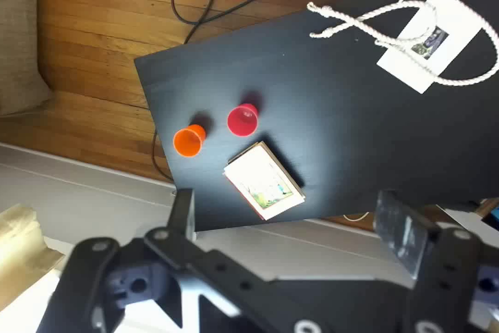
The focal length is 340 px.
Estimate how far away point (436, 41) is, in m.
0.74
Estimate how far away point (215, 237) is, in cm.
127.0
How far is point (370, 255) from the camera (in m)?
1.31
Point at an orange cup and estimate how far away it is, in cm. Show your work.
Location: (187, 140)
Edge pixels: (184, 128), (197, 154)
Size in the image = sqrt((197 - 184)^2 + (154 - 128)^2) = 29 px
True size: about 8.2 cm
Distance from the camera = focal length * true size / size in the image = 340 * 8.2 / 29 = 96.1 cm
